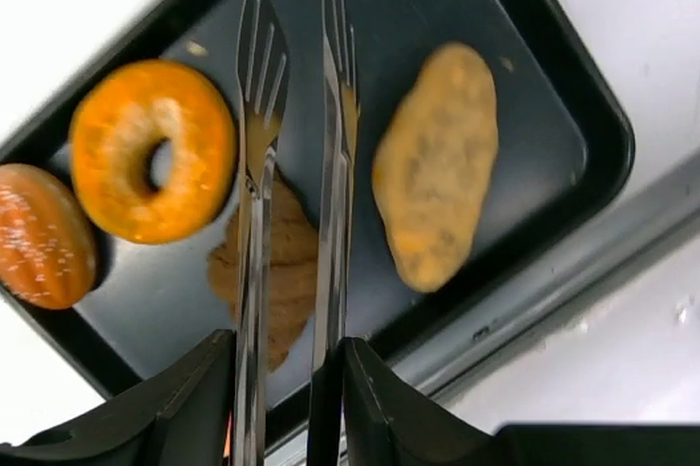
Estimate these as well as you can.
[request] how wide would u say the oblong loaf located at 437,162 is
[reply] 6.4 cm
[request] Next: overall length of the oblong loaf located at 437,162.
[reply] 12.6 cm
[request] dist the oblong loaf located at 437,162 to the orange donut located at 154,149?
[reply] 16.0 cm
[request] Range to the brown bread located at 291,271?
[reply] 27.6 cm
